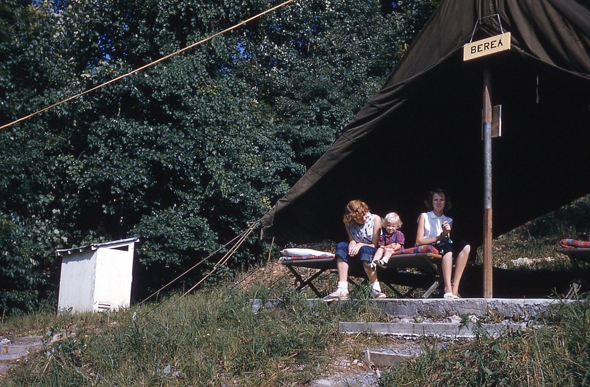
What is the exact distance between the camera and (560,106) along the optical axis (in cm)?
741

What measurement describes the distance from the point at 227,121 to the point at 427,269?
375 inches

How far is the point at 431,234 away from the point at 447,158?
177 centimetres

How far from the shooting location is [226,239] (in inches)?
652

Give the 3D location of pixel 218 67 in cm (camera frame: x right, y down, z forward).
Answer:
(-194, -319, 1708)

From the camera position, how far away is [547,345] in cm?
459

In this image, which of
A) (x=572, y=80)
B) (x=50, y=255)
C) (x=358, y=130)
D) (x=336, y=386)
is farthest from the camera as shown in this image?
(x=50, y=255)

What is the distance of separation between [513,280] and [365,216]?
3.13 m

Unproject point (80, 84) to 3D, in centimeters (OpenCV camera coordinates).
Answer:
(-502, -255, 1591)

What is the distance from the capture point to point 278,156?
643 inches

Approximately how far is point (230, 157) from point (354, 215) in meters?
8.66

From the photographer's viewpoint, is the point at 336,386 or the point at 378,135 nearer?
the point at 336,386

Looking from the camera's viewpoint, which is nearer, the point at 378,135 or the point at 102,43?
the point at 378,135

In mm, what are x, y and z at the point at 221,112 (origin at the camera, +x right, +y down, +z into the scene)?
(-1692, -1878, 15609)

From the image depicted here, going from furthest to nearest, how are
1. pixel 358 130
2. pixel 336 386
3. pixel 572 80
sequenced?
pixel 358 130 > pixel 572 80 > pixel 336 386

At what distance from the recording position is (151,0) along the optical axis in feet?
53.1

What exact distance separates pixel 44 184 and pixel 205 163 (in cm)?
371

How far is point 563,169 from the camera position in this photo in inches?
335

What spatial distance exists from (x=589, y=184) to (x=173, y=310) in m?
5.47

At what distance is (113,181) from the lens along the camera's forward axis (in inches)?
586

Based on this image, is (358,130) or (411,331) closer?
(411,331)

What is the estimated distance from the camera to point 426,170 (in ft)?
27.7

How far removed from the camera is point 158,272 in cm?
1616
